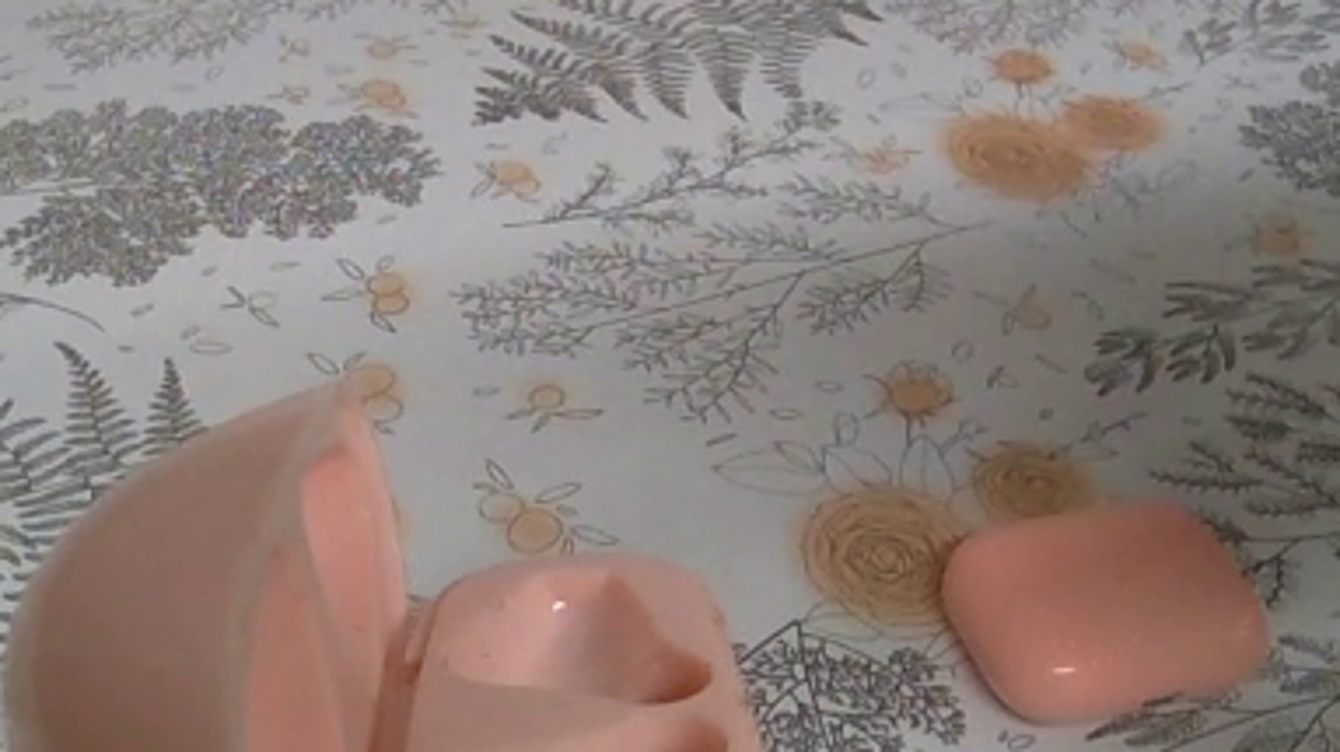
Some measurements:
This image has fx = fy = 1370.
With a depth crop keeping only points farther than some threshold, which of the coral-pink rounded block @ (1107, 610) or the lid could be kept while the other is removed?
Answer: the coral-pink rounded block
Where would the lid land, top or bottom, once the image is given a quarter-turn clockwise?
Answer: top
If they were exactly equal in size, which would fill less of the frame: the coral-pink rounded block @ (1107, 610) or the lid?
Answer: the coral-pink rounded block
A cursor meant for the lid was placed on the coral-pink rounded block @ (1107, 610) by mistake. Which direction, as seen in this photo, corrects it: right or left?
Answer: left
